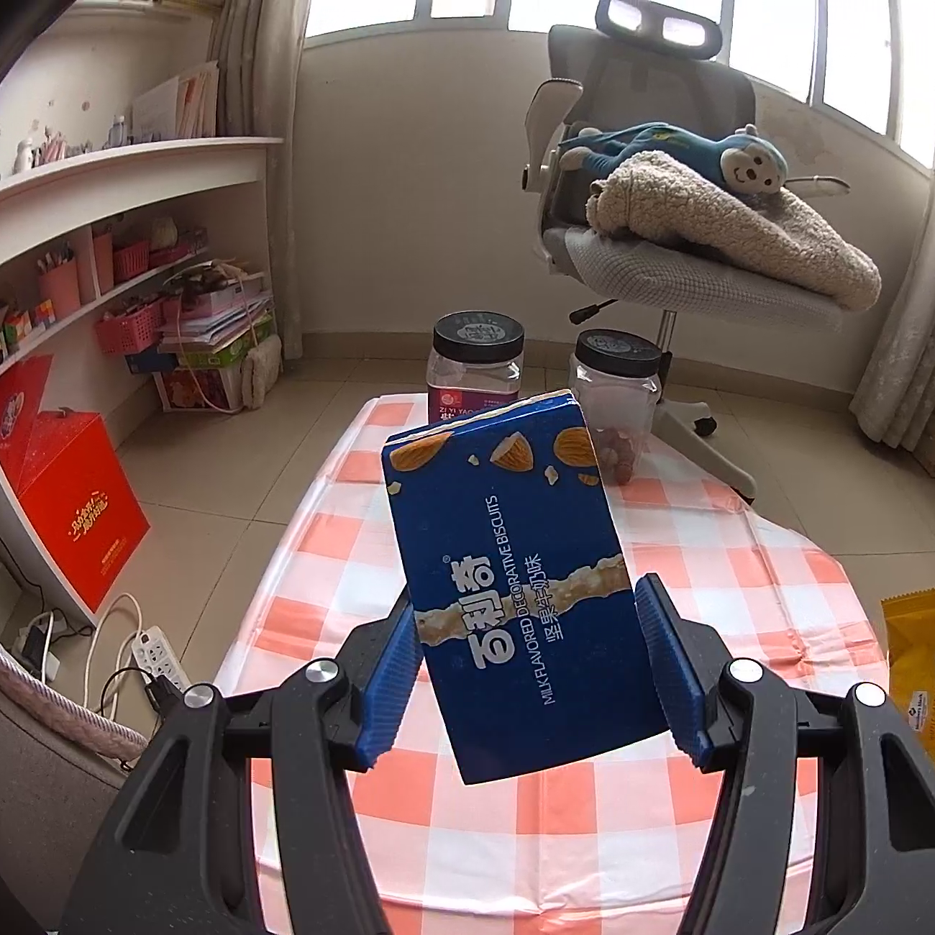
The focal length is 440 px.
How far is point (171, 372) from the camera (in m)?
0.934
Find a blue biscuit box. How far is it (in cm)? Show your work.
Pixel: (509, 546)
Edges: (415, 615), (624, 561)
Size in the image = √((624 − 415)² + (615 − 561)²) = 216 px
True size ≈ 5.3 cm
Depth = focal length × true size / size in the image = 440 × 5.3 / 216 = 10.8 cm
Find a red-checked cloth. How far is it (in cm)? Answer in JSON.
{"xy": [593, 845], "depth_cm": 21.4}
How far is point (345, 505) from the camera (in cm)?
44.3
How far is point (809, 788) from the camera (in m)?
0.235
